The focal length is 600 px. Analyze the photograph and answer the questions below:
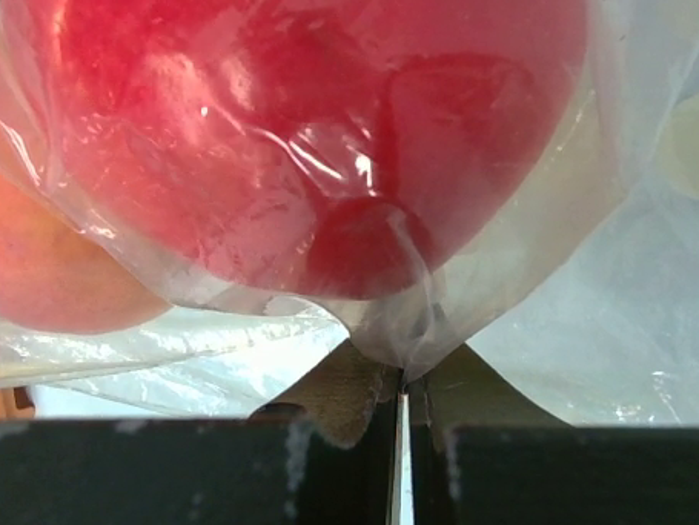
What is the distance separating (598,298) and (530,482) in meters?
0.15

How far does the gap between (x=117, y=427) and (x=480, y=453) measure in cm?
2.2

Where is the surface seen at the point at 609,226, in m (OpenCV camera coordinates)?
(0.075, -0.010, 0.165)

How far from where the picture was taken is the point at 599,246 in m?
0.17

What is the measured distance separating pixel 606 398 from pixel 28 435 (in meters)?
0.18

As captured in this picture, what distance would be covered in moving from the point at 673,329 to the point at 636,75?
0.235 ft

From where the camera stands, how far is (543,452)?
0.03 meters

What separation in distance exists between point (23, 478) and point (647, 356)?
0.17 metres

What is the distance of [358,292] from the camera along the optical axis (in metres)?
0.12

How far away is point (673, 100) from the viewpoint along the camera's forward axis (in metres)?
0.15

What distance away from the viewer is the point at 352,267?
0.405ft

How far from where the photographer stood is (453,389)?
0.286 ft

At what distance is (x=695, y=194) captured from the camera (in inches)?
5.95

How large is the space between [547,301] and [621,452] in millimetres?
153

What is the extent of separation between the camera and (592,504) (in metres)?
0.03

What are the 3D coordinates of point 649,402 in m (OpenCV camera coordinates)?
(0.093, 0.044, 0.175)

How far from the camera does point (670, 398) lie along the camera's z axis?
17.1 centimetres

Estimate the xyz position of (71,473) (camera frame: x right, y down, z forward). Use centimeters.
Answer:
(-1.6, 1.2, 3.6)
